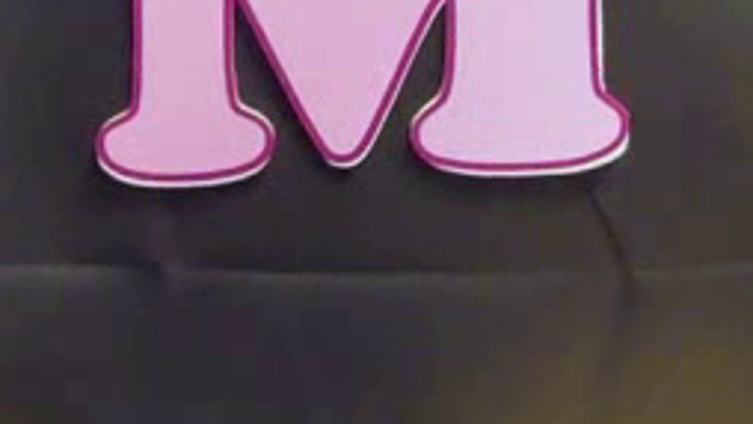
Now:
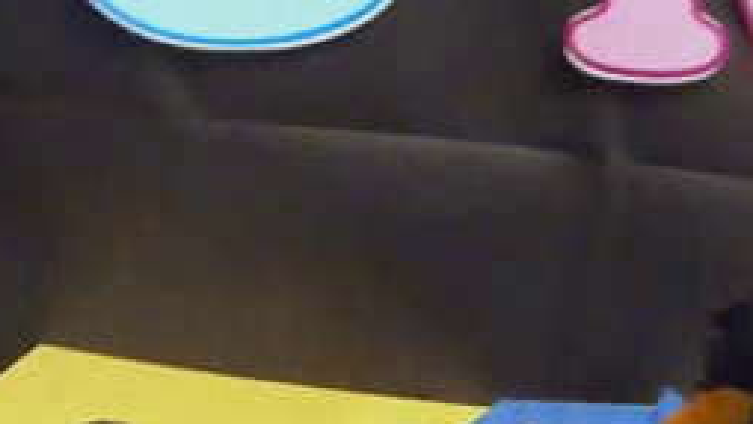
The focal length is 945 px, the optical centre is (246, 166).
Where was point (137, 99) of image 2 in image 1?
out of view
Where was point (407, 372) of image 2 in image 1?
out of view
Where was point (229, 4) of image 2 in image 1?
out of view
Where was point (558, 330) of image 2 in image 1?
out of view
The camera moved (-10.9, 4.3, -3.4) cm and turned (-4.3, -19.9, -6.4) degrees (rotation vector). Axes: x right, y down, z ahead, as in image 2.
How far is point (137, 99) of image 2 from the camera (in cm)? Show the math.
In image 1: out of view, so can't triangulate
Depth by eye ≈ 75.3 cm
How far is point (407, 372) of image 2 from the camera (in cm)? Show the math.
In image 1: out of view, so can't triangulate
Depth by eye ≈ 78.1 cm
